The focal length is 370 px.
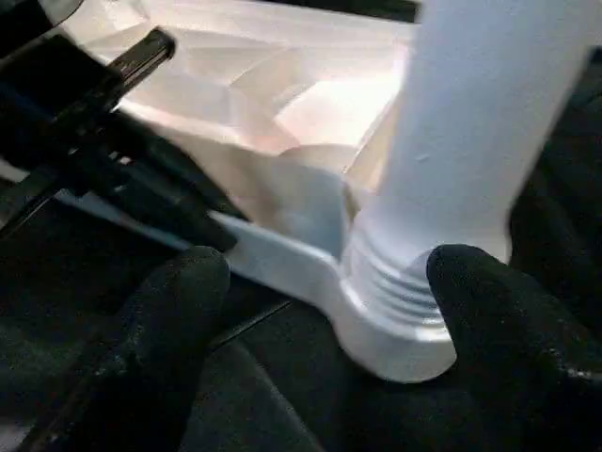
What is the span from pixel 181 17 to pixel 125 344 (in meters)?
0.433

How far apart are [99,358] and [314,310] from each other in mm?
142

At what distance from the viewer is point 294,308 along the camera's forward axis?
0.195 m

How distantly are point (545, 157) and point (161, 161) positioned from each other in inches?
12.10

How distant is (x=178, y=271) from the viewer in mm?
81

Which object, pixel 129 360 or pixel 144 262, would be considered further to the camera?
pixel 144 262

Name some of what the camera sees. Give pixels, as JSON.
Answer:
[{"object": "socket", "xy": [395, 340]}]

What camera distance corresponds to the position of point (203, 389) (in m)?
0.163

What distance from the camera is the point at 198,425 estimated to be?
0.152m

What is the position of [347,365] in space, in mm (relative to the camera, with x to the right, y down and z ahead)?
(24, 65, 174)

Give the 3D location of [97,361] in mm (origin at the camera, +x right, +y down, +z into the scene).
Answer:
(-32, 22, 60)

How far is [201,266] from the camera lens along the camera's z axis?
0.087m

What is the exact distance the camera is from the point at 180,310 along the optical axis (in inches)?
2.95

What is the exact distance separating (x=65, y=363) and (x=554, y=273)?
0.260 m

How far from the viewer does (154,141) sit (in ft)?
0.557

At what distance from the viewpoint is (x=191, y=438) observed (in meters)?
0.149
